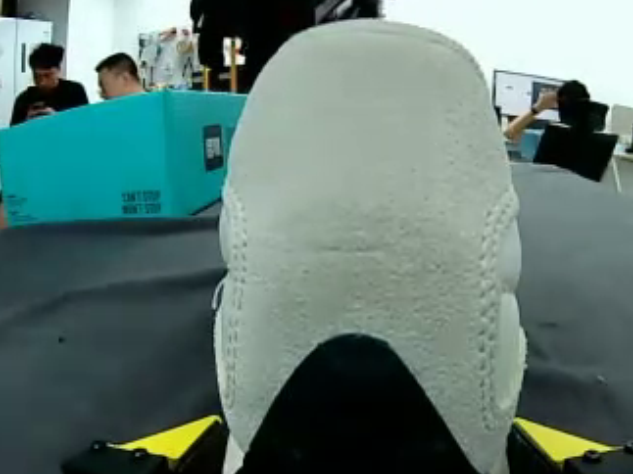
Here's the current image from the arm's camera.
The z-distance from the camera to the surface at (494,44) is 108 in.
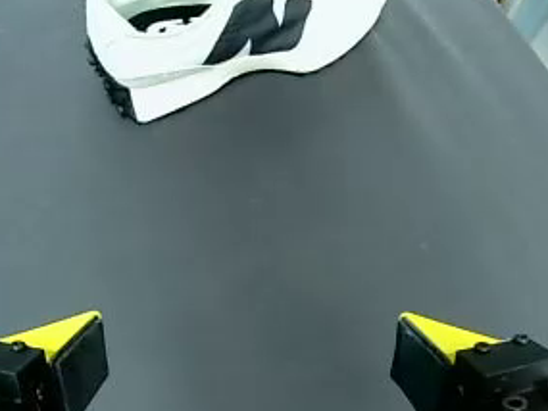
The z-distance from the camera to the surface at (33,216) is 12 in.
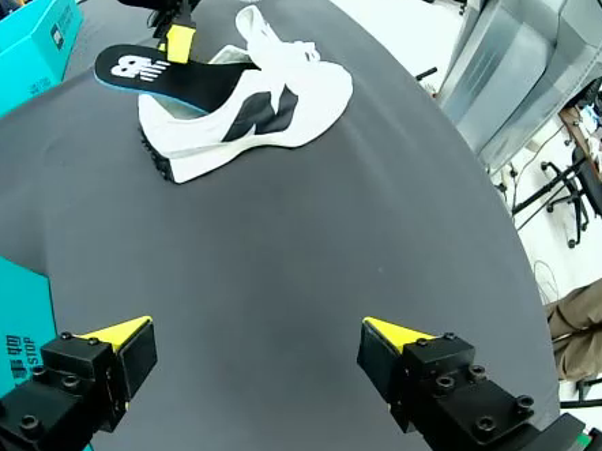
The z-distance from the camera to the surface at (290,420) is 10 in.
